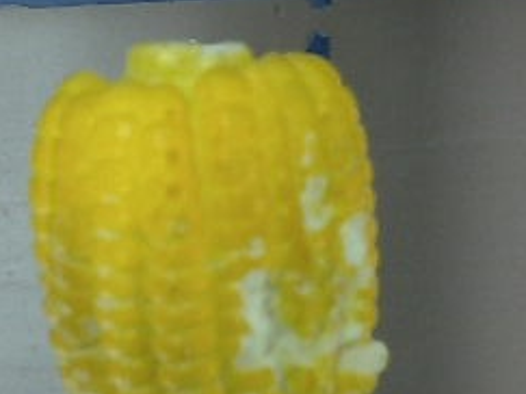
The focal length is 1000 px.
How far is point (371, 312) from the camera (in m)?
0.14
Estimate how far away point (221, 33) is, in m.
0.42
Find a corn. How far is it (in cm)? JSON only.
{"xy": [202, 182], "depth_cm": 13.2}
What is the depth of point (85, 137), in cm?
13.8
